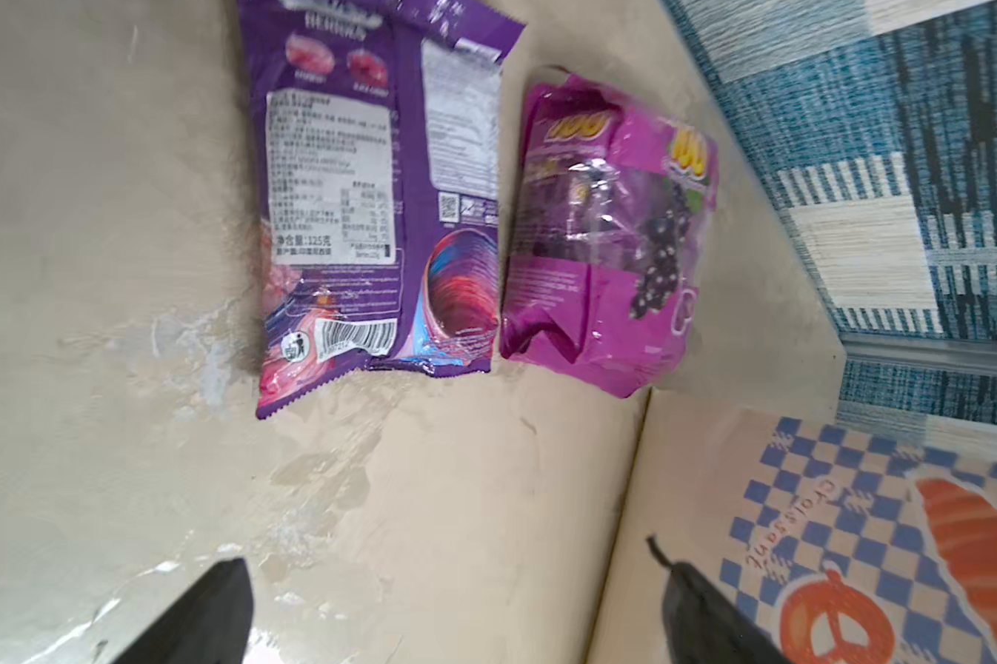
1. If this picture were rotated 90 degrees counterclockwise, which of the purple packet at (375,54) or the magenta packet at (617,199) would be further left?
The purple packet
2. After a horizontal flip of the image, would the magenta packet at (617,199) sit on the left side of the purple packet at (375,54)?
Yes
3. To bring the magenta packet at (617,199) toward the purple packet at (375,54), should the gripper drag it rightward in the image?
No
